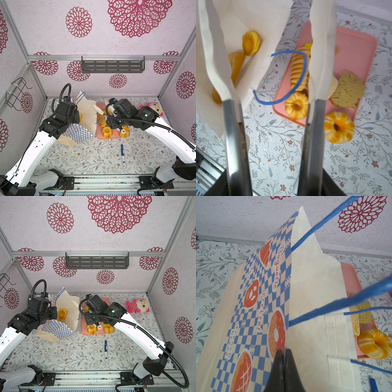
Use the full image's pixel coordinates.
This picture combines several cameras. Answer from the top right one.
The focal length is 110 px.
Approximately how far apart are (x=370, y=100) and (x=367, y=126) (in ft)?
0.275

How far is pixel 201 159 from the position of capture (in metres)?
0.351

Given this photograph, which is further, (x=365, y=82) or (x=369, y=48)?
(x=369, y=48)

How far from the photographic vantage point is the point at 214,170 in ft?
1.157

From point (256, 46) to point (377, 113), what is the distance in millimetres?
454

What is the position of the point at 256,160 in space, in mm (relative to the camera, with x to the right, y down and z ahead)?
(-133, 202, 367)

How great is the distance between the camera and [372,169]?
1.254 ft

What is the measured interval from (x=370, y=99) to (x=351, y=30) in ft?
0.810

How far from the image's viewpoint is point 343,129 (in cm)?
35.0

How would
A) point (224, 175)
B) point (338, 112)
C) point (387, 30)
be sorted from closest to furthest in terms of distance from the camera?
point (224, 175)
point (338, 112)
point (387, 30)

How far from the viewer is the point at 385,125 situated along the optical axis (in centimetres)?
40.7

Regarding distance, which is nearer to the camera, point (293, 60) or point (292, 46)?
point (293, 60)

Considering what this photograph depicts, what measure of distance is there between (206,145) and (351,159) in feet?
1.651

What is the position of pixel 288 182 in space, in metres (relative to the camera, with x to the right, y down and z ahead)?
(-0.020, 0.253, 0.362)

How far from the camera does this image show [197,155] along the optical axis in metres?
0.350

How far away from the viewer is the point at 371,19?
0.478 metres

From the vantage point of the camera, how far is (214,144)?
367 millimetres
